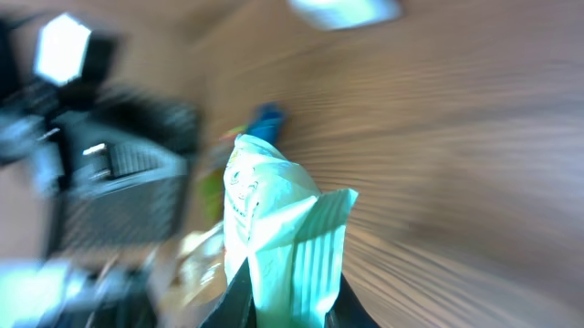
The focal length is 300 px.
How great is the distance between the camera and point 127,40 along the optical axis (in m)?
0.907

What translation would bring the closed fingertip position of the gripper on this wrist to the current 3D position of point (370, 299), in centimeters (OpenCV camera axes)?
(7.2, 8.8, 16.9)

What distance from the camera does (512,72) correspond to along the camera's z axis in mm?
197

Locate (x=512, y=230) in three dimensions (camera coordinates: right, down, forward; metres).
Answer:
(0.141, 0.043, 0.186)

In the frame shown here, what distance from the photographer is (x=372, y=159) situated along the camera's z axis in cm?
28.2

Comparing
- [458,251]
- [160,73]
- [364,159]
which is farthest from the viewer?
[160,73]

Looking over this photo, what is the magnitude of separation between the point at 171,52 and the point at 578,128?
1073mm

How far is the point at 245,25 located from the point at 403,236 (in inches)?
19.53

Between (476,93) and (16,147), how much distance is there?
0.363 meters

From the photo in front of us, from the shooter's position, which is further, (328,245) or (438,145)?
(438,145)

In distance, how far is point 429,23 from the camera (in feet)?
0.825

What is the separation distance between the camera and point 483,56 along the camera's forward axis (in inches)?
8.40

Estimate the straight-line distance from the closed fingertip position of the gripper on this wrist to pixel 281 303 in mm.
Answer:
27

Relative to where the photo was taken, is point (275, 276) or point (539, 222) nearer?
point (275, 276)

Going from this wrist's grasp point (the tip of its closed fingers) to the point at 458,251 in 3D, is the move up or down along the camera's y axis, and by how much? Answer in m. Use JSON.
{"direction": "down", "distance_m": 0.028}

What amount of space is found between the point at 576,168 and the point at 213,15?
30.27 inches

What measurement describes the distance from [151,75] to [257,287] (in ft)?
3.496

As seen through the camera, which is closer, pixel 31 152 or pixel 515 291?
pixel 515 291

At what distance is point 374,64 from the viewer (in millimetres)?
295

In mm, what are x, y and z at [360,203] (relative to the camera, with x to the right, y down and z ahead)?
(69, 40, 286)

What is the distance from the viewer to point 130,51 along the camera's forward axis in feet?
3.027

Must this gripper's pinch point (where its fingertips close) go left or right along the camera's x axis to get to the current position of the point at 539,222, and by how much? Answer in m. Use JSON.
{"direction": "right", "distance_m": 0.150}

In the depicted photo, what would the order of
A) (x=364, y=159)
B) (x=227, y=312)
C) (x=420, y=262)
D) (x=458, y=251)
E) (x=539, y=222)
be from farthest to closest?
(x=364, y=159), (x=420, y=262), (x=458, y=251), (x=539, y=222), (x=227, y=312)

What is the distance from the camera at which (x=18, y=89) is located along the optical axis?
24.5cm

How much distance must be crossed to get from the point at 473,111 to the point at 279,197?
0.638 ft

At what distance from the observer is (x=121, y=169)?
0.241 metres

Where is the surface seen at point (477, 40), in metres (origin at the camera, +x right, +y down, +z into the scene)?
(0.140, -0.091, 0.218)
